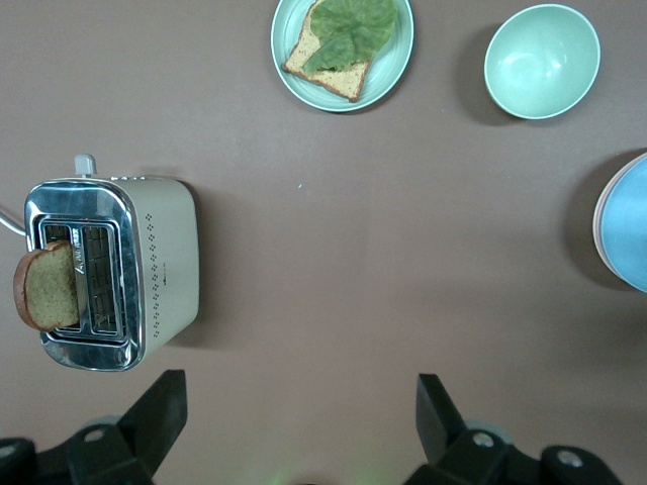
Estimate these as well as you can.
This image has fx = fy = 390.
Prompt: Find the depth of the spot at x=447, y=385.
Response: 628 millimeters.

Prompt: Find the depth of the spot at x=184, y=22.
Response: 585 millimeters.

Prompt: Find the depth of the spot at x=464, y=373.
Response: 621 millimeters.

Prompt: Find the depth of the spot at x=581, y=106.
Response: 530 millimeters.

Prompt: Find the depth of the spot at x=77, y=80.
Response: 624 millimeters.

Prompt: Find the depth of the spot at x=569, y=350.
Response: 591 millimeters.

